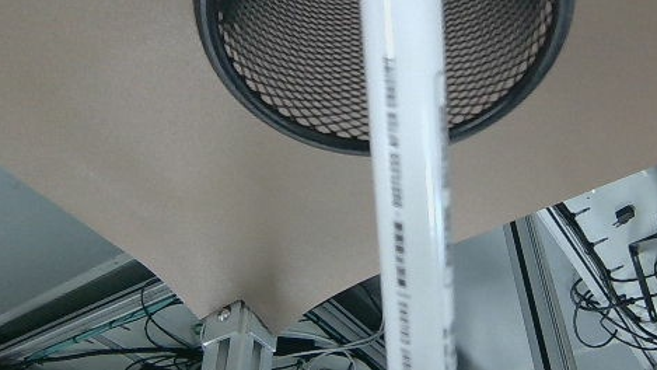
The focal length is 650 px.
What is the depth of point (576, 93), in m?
0.32
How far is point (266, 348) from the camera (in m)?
0.41
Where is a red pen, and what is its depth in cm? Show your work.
Position in the image: (408, 174)
Edges: (374, 192), (447, 188)
Apparent span = sqrt((447 - 374)**2 + (192 - 188)**2) = 73 px
True span ~ 1.3 cm
Distance from the camera = focal length * true span / apparent span = 650 * 1.3 / 73 = 11.6 cm
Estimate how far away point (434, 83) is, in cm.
10.5
